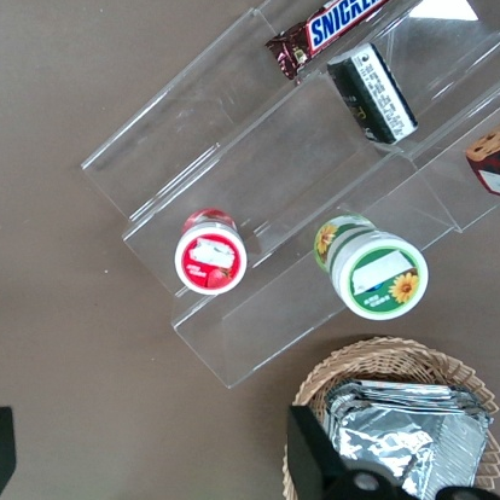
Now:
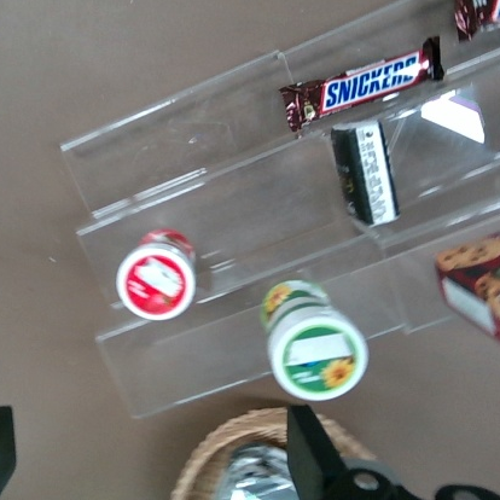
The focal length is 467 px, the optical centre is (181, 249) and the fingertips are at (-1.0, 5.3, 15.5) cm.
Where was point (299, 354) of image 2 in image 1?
[363, 281]
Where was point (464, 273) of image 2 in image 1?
[498, 157]
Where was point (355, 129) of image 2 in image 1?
[350, 58]
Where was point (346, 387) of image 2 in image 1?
[416, 297]
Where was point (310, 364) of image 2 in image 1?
[377, 286]
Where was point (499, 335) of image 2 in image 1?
out of view
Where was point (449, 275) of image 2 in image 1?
[484, 165]
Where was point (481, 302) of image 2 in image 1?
out of view
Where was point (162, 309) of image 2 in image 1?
[224, 282]
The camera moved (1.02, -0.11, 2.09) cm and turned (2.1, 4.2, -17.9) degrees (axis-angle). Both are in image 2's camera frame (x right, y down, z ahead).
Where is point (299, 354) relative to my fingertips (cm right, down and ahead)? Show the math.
Same point in image 1: (363, 281)
Lens distortion: small
With the camera's turn undone = (363, 281) rotated by (-2.1, -4.2, 17.9) degrees = (305, 345)
Shift in y = 345 − 354 = -9 px, too small to triangulate
Estimated depth ≈ 27.4 cm
Right of the camera = (x − centre x) × depth / focal length = (299 − 181) × 27.4 / 467 = 6.9 cm
Down from the camera = (y − centre y) × depth / focal length = (354 − 249) × 27.4 / 467 = 6.2 cm
From the fingertips = (right, down, depth) − fingertips = (6.9, 6.2, 27.4) − (-1.0, 5.3, 15.5) = (7.9, 0.9, 11.9) cm
Would closing now pinch that exact spot? no
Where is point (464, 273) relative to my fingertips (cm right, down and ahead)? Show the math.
Same point in image 1: (498, 157)
Lens distortion: small
With the camera's turn undone = (498, 157) rotated by (-2.1, -4.2, 17.9) degrees = (459, 270)
Shift in x = 459 − 464 = -5 px, too small to triangulate
Estimated depth ≈ 30.1 cm
Right of the camera ≈ 18.4 cm
Down from the camera ≈ 1.6 cm
From the fingertips = (right, down, depth) − fingertips = (18.4, 1.6, 30.1) − (-1.0, 5.3, 15.5) = (19.4, -3.7, 14.6) cm
Would closing now pinch that exact spot? no
